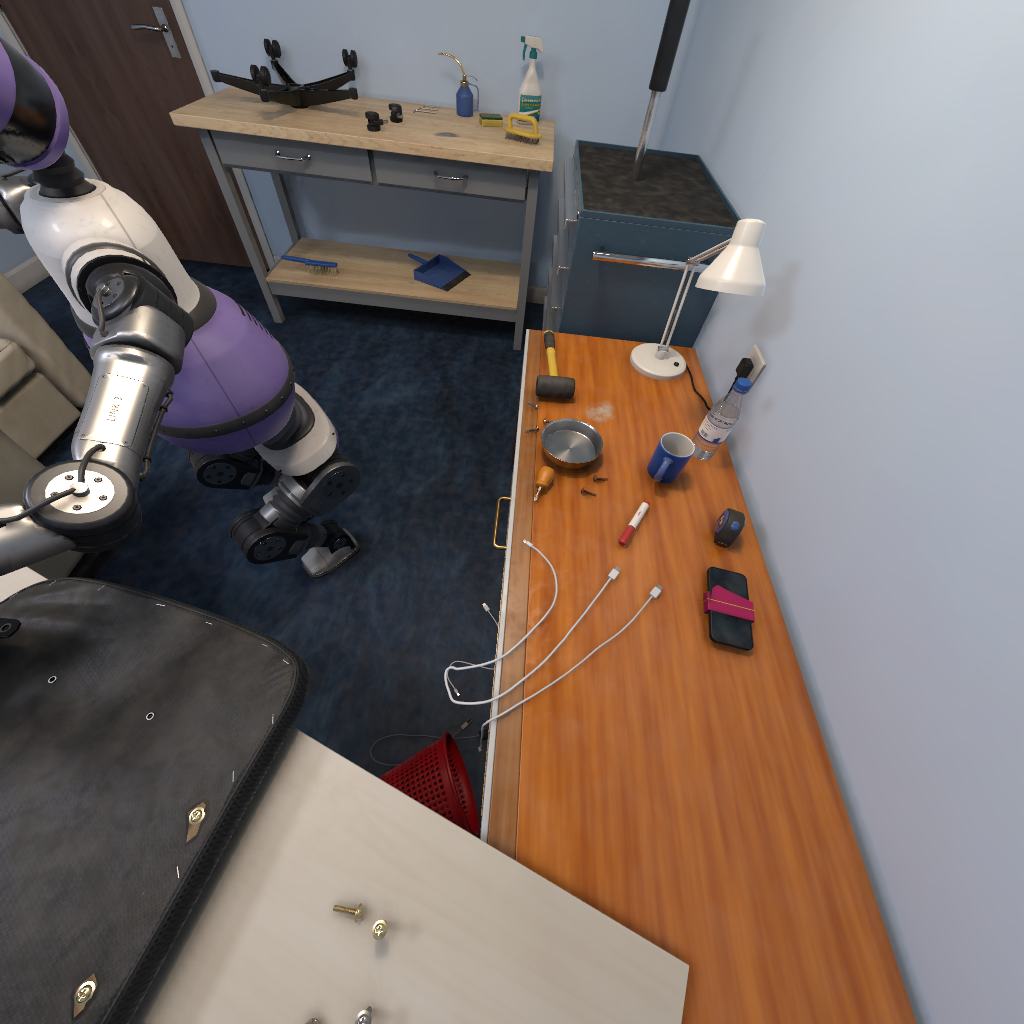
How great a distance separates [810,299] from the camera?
33.66 inches

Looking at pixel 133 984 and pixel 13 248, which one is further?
pixel 13 248

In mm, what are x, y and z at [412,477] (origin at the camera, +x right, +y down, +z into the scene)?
(-427, -148, 1771)

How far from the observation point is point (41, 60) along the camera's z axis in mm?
1953

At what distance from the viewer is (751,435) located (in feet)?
3.326

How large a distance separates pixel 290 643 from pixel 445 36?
2.576 meters

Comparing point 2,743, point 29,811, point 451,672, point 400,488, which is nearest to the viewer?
point 29,811

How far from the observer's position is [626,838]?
23.10 inches

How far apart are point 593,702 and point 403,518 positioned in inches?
45.31

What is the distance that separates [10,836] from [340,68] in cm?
281.5

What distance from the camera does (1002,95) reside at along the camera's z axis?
0.536m

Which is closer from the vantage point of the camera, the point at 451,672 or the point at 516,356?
the point at 451,672

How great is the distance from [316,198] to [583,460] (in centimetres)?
246.6

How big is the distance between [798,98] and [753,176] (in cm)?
17.2

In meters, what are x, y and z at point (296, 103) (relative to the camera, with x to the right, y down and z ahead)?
(-0.901, -1.708, 1.728)

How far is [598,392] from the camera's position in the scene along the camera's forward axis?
3.838 ft

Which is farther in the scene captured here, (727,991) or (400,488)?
(400,488)

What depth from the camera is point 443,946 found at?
0.498m

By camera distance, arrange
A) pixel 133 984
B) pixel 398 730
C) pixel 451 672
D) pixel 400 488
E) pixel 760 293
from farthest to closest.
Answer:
pixel 400 488, pixel 451 672, pixel 398 730, pixel 760 293, pixel 133 984

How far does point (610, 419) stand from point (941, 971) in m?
1.040

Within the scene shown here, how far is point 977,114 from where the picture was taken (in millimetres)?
564

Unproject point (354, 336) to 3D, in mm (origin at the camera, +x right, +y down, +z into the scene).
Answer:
(-887, -989, 2328)

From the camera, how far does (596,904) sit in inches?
21.41
